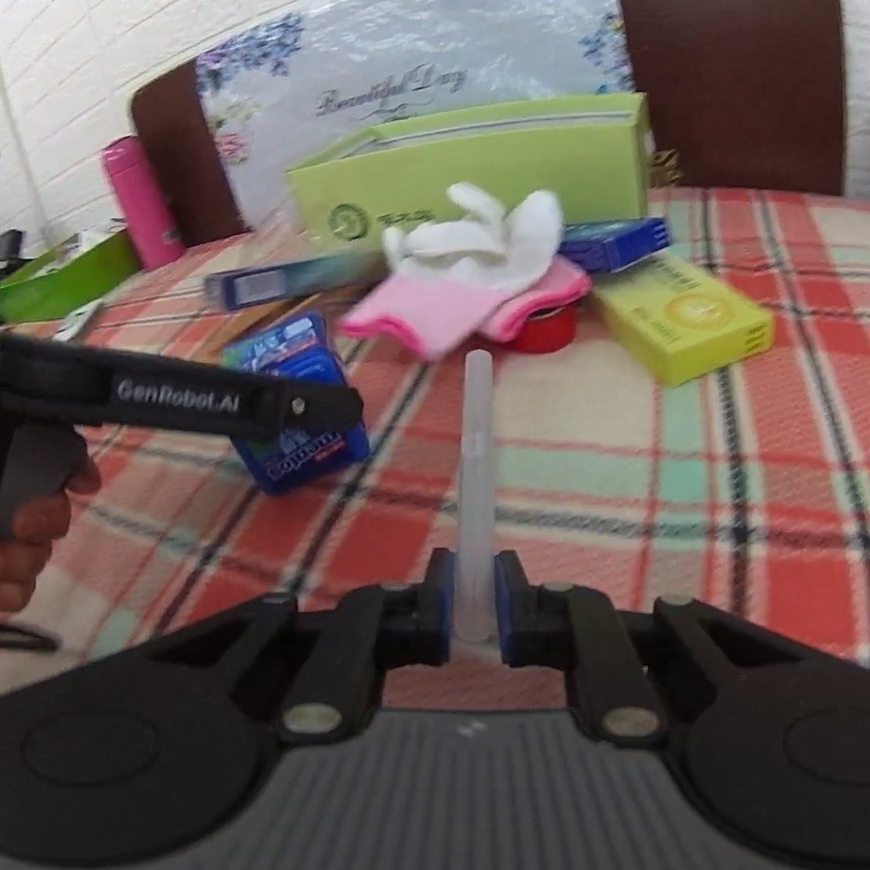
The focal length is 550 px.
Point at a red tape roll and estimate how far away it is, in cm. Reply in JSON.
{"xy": [546, 330], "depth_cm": 27.6}
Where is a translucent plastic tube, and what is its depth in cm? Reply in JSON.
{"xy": [477, 469], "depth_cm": 15.9}
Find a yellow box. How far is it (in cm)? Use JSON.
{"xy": [689, 319], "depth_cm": 24.8}
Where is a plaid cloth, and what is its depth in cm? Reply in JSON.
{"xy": [835, 432], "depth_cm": 19.8}
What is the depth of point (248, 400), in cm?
15.9
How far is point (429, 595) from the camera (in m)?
0.10
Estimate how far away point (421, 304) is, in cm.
29.7
